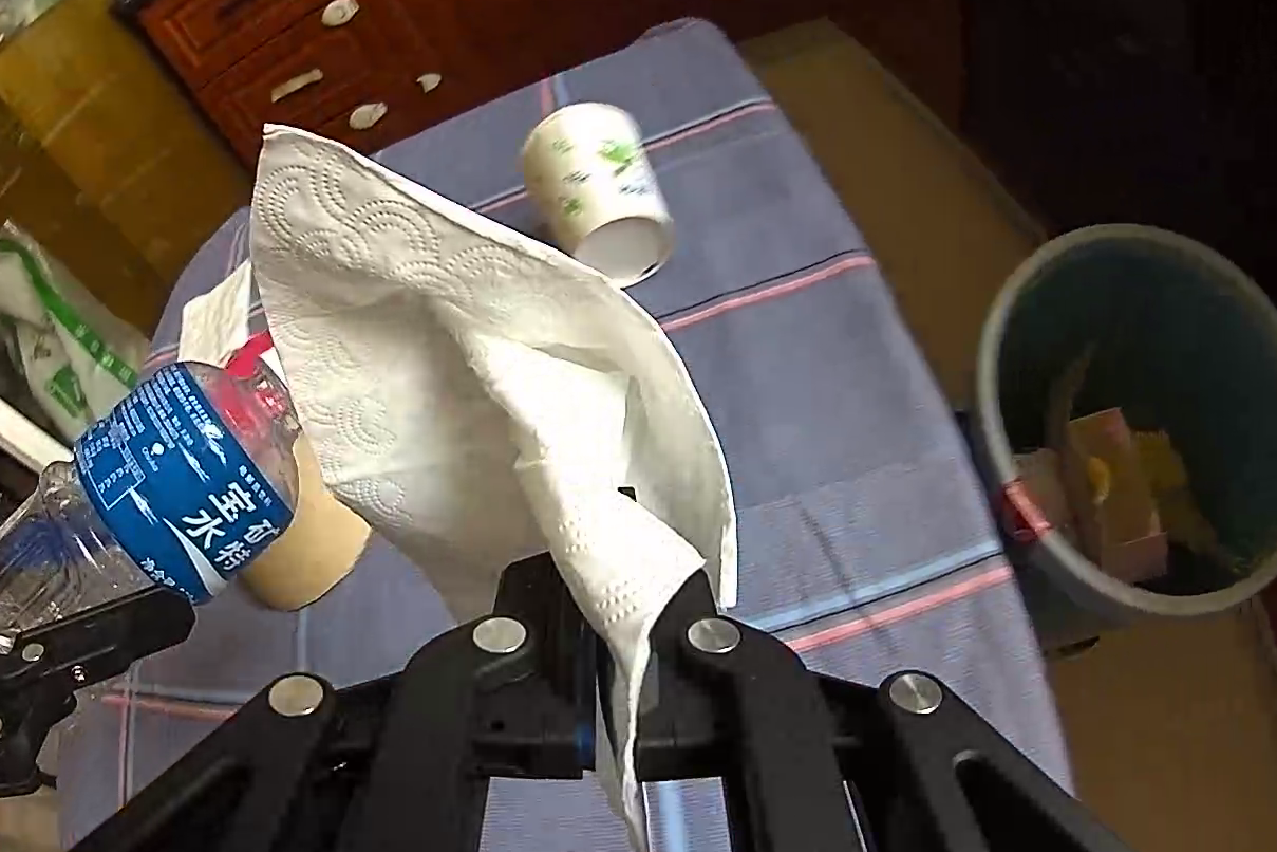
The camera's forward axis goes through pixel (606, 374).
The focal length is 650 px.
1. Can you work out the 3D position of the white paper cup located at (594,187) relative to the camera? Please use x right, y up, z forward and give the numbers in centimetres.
(-0.3, 7.7, 31.1)
